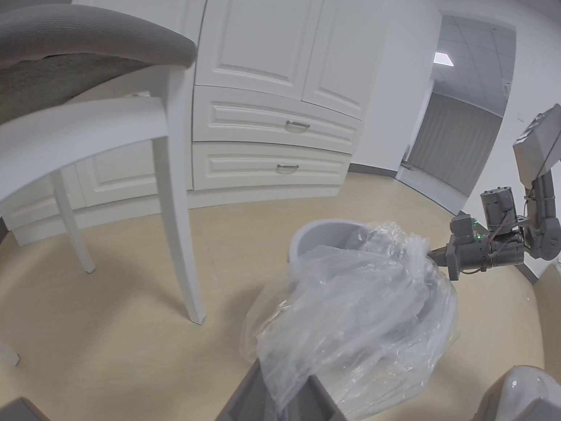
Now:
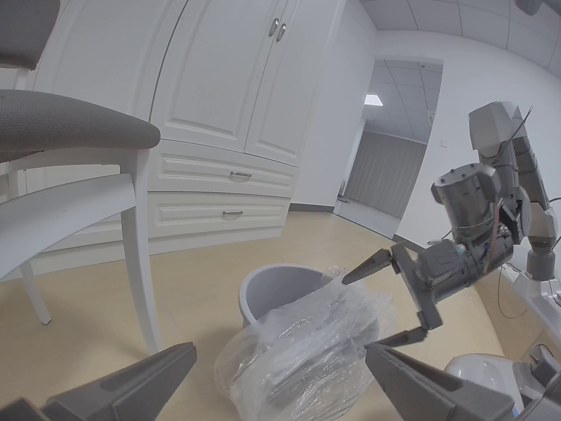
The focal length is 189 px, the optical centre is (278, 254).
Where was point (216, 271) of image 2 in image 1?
[266, 226]
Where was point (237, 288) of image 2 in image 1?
[287, 245]
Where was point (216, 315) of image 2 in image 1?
[262, 272]
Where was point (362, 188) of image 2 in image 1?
[428, 155]
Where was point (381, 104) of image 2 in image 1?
[451, 64]
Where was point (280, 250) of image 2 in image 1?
[336, 210]
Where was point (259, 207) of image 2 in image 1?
[317, 162]
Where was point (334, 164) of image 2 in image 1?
[400, 124]
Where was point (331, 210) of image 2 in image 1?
[394, 175]
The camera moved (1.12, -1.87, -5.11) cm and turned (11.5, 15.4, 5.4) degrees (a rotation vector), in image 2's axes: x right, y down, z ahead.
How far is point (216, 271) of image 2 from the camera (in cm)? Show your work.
Same point in image 1: (266, 226)
Lens distortion: small
Corrected for the turn = (266, 226) rotated by (-11.5, -15.4, -5.4) degrees = (212, 268)
Shift in x = 212 - 216 = -4 px, too small to triangulate
Depth ~ 71.1 cm
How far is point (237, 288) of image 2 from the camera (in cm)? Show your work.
Same point in image 1: (287, 245)
Lens distortion: small
Corrected for the turn = (287, 245) rotated by (-11.5, -15.4, -5.4) degrees = (236, 285)
Shift in y = 285 - 288 = -3 px, too small to triangulate
Depth ~ 65.4 cm
